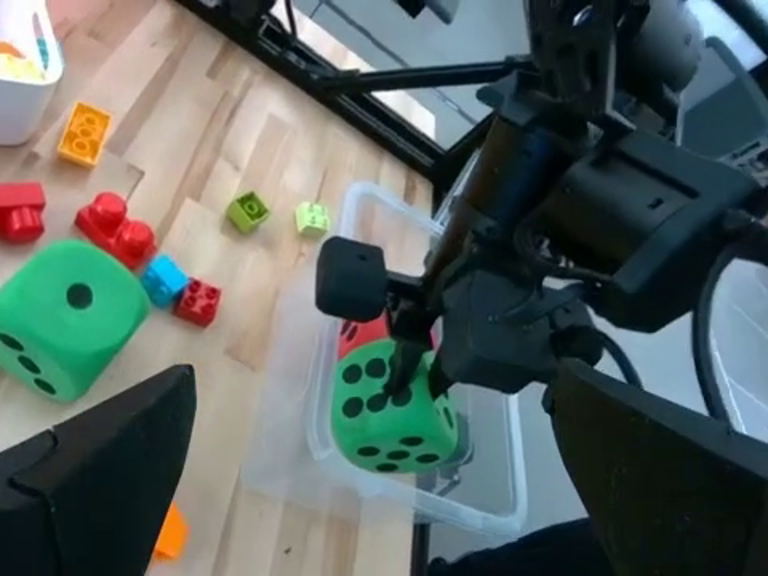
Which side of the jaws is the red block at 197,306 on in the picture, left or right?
Left.

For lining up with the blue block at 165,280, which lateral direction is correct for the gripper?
Left.

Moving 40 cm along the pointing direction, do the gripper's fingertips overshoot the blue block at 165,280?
Yes.

